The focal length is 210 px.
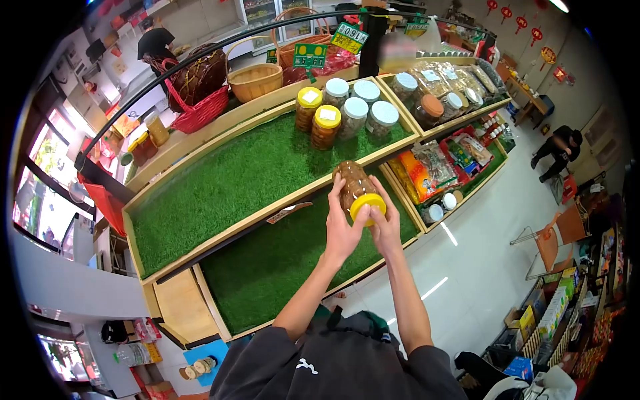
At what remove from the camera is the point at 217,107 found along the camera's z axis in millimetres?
618

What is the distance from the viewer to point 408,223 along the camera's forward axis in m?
1.018

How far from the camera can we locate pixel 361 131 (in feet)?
2.252

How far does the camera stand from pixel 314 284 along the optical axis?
39.8 centimetres

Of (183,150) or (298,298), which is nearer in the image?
(298,298)

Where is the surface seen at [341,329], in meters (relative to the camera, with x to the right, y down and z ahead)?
(0.043, 0.352, 0.527)

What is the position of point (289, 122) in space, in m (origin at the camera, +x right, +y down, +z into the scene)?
(-0.133, -0.312, 0.678)

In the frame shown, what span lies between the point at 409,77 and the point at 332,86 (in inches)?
14.82

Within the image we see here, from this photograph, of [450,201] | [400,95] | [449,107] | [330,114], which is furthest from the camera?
[450,201]

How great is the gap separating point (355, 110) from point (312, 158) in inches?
8.64

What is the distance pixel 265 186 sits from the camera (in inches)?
24.78

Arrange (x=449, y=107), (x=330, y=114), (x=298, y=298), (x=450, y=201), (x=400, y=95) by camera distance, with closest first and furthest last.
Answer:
(x=298, y=298), (x=330, y=114), (x=449, y=107), (x=400, y=95), (x=450, y=201)

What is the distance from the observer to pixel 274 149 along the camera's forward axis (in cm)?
65.5

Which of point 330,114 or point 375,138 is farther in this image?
point 375,138

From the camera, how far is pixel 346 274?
944 millimetres

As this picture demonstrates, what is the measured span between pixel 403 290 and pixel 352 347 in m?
0.169

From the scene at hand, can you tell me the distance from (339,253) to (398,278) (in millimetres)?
145

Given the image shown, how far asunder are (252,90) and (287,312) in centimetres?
74.8

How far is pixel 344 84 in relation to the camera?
1.776 ft

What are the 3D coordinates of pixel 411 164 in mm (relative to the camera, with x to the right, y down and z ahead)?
(451, -241, 1009)

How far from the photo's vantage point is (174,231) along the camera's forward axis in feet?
1.844

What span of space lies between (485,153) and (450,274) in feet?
4.030
